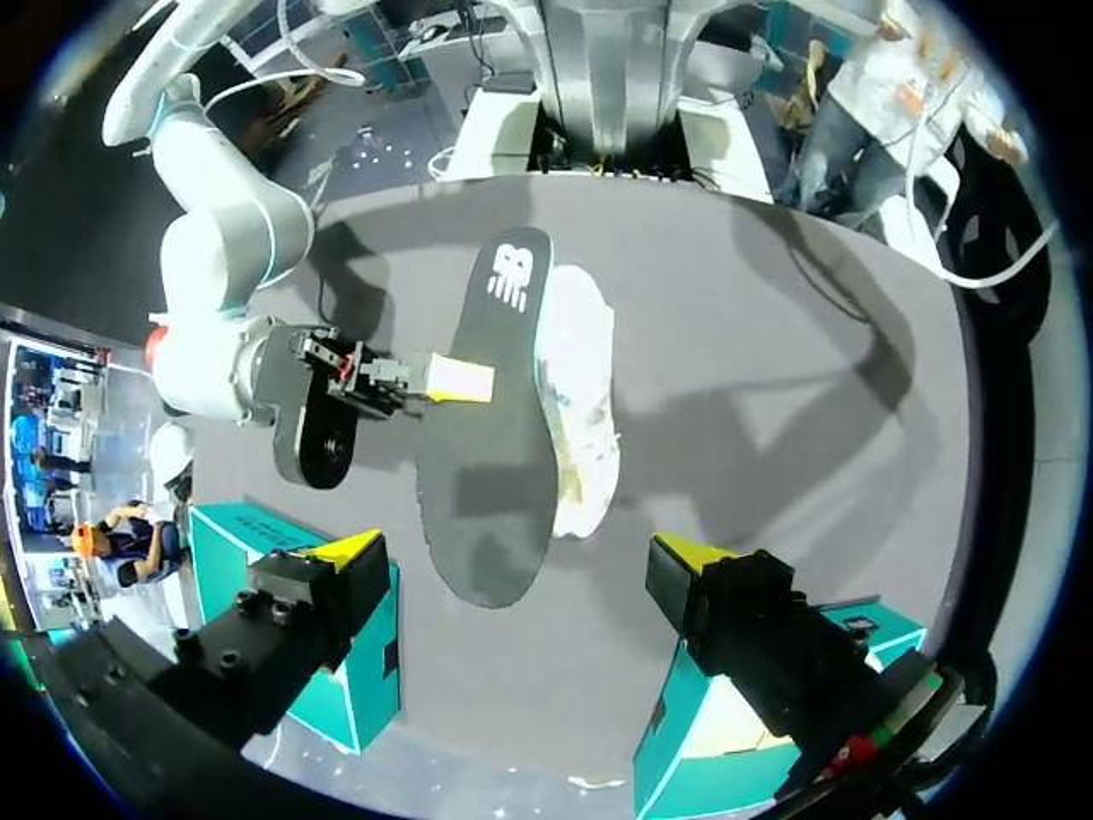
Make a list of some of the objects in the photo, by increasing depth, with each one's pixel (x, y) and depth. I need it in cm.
- dark gray shoe insole: [487, 486], 20.9 cm
- white shoe sole: [576, 328], 37.3 cm

